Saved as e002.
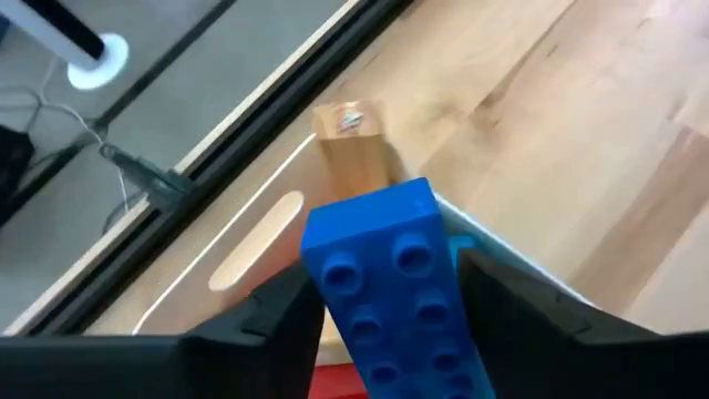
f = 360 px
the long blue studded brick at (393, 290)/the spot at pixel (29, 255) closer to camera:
The long blue studded brick at (393, 290).
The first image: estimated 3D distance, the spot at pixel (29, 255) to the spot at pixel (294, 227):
168.8 centimeters.
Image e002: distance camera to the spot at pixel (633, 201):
19.7 centimeters.
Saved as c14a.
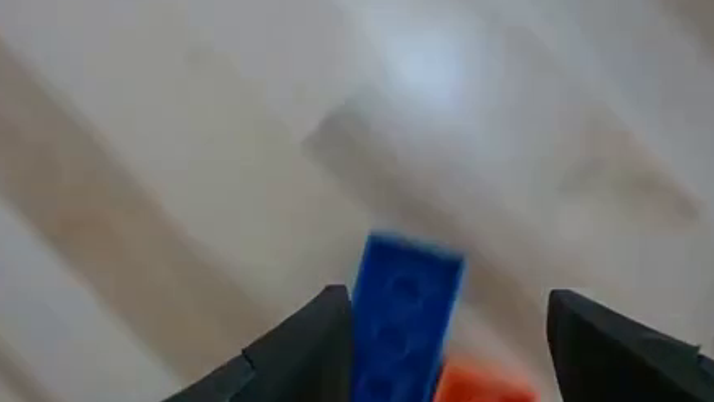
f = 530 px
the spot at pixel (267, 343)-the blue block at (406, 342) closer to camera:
The spot at pixel (267, 343).
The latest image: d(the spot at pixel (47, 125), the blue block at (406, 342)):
14.7 centimeters.
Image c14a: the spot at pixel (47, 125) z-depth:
19.8 centimeters.
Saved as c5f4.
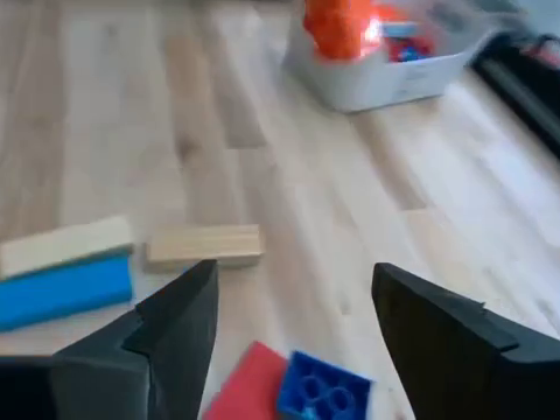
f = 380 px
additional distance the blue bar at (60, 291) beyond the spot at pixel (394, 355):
11.8 centimeters.
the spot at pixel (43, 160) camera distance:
28.2 centimeters.
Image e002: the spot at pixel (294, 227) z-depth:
17.5 centimeters.
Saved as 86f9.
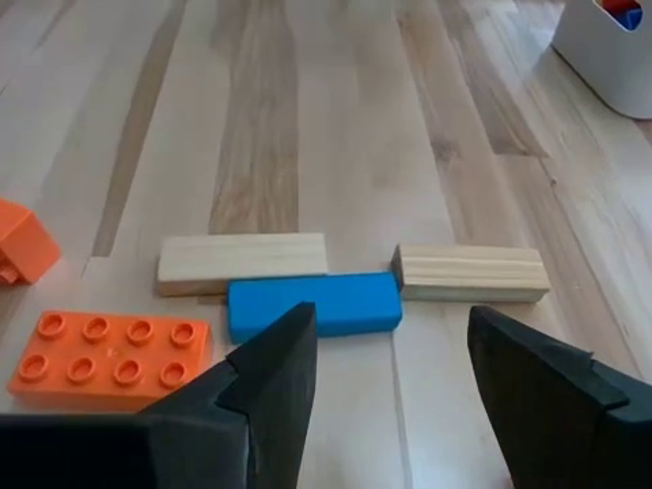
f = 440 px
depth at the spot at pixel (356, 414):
18.1 centimeters.
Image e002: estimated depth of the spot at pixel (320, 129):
12.9 centimeters.
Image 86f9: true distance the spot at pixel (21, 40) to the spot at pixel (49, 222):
17.3 centimeters.
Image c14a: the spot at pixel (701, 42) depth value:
18.7 centimeters.
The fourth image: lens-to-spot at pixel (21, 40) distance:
31.4 centimeters.
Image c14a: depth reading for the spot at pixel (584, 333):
8.2 centimeters.
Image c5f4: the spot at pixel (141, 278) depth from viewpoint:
24.2 centimeters.
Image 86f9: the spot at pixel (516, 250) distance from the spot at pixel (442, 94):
15.6 centimeters.
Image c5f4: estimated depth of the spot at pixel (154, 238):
24.5 centimeters.
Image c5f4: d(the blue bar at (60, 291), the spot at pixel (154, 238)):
6.2 centimeters.
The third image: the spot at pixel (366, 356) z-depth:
24.2 centimeters.
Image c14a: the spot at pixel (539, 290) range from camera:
18.5 centimeters.
